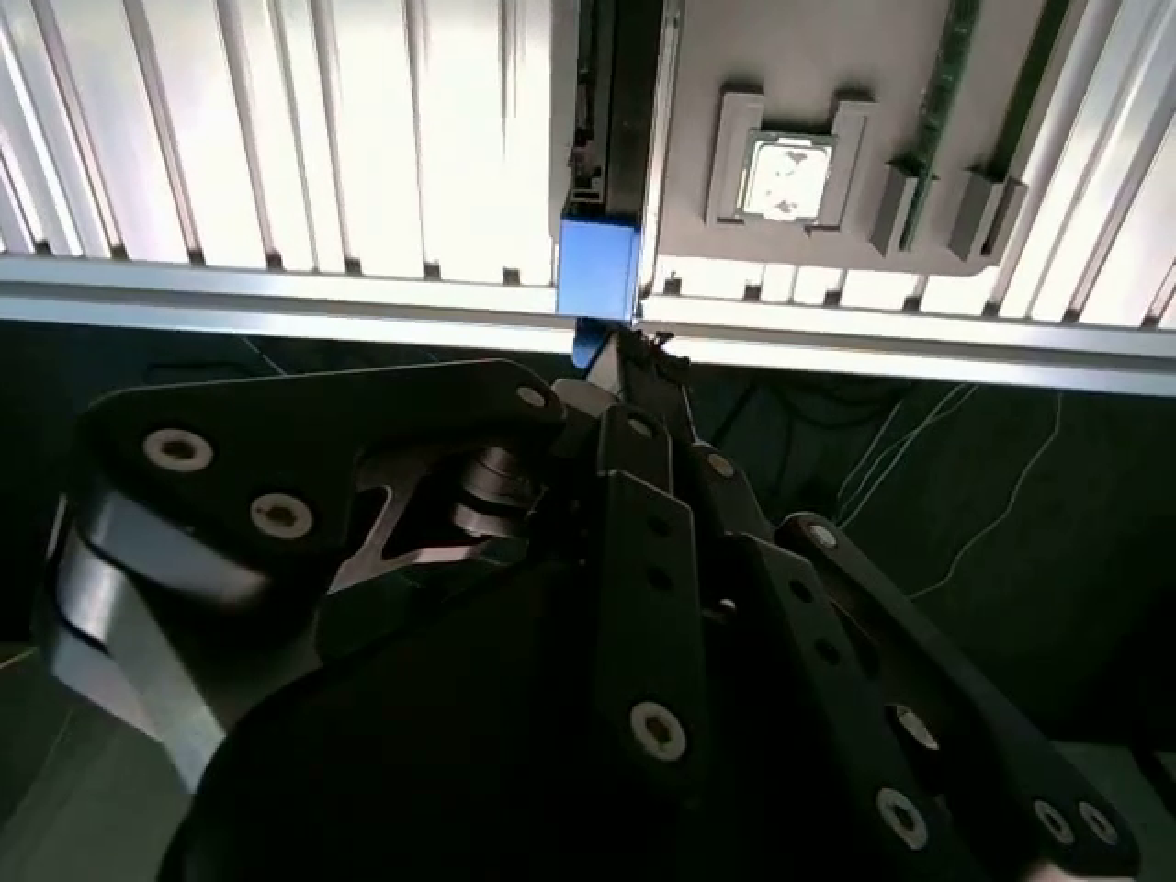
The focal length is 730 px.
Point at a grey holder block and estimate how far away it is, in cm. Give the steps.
Position in the image: (901, 184)
Opposite edges: (883, 254), (903, 172)
Size in the image = sqrt((903 - 883)^2 + (254 - 172)^2) = 84 px
True size: about 3.4 cm
Depth = focal length * true size / size in the image = 730 * 3.4 / 84 = 29.5 cm
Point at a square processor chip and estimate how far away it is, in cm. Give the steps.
Position in the image: (785, 166)
Opposite edges: (779, 222), (791, 134)
Size in the image = sqrt((791 - 779)^2 + (222 - 134)^2) = 89 px
True size: about 3.6 cm
Depth = focal length * true size / size in the image = 730 * 3.6 / 89 = 29.5 cm
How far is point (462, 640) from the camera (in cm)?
7.4
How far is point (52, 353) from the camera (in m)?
1.347
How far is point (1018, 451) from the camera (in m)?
1.388
